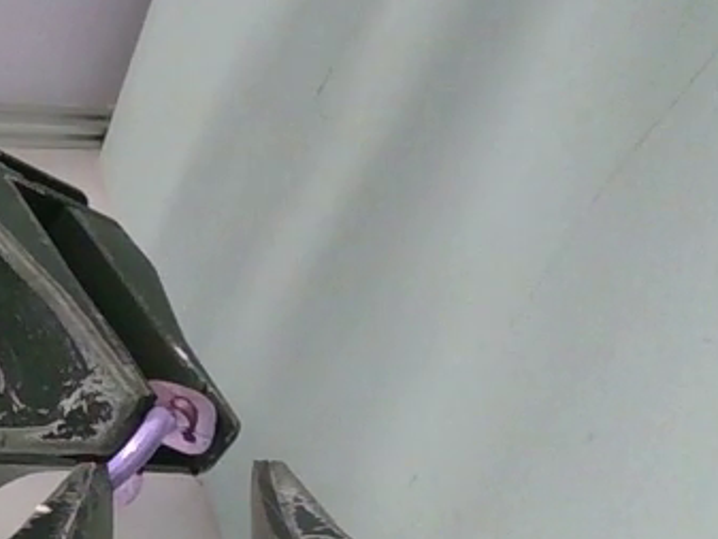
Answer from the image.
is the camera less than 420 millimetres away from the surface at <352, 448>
No.
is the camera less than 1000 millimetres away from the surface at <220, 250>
Yes.
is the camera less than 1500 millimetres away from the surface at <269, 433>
Yes.
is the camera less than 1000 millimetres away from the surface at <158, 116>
Yes.
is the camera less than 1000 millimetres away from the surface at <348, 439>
Yes.
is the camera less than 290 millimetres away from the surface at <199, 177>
No.
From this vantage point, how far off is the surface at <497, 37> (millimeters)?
The depth of the surface at <497, 37> is 453 millimetres.
